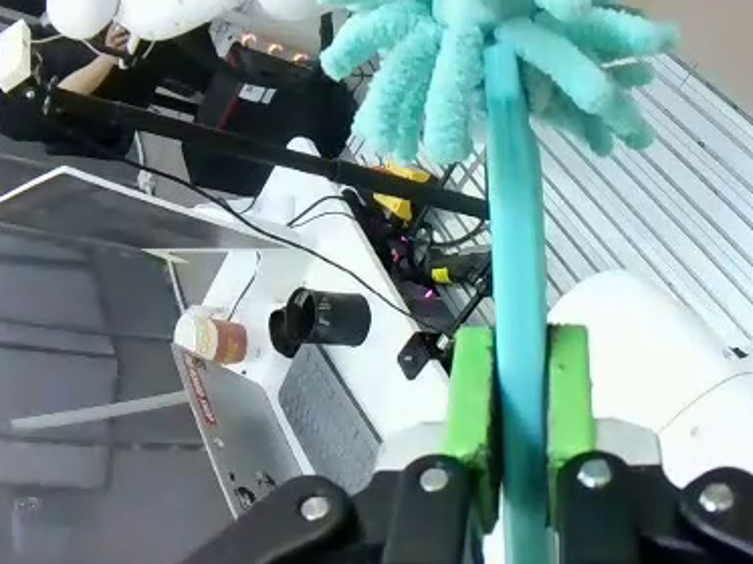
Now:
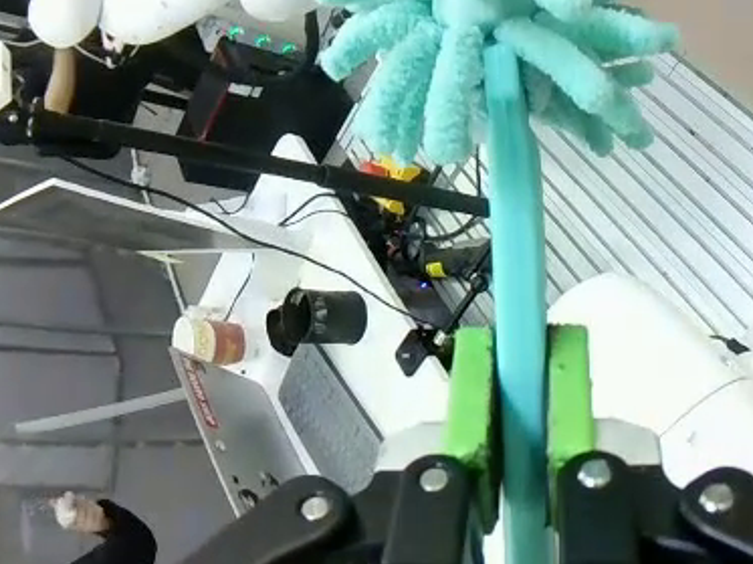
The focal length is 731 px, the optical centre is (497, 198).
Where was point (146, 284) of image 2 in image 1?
[147, 288]
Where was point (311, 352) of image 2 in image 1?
[313, 353]
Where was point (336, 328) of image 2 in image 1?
[339, 330]
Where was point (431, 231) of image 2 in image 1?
[437, 237]
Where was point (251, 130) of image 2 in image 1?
[260, 136]
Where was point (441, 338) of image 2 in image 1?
[444, 342]
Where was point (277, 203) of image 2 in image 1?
[285, 204]
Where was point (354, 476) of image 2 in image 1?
[351, 478]
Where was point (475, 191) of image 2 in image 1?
[481, 194]
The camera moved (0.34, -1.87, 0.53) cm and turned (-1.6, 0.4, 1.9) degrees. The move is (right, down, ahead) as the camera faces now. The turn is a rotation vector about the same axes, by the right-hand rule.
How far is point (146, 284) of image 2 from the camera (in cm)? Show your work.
In image 1: (147, 288)
Lens distortion: too large to triangulate
Depth by eye ≈ 398.6 cm
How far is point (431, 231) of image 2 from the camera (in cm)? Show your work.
In image 1: (437, 237)
Lens distortion: small
Corrected for the turn = (437, 237) rotated by (1.6, -0.4, -1.9) degrees = (433, 219)
Disparity in y = 219 − 231 = -12 px
Pixels from centre = 219 − 198 = 21 px
Depth = (focal length × move down − pixels from centre × move ahead) / disparity = (731 × (-1.87) − 21 × 0.53) / (-12) = (-1366.97 − 11.13) / (-12) = -1378.1 / (-12) = 114.8 cm
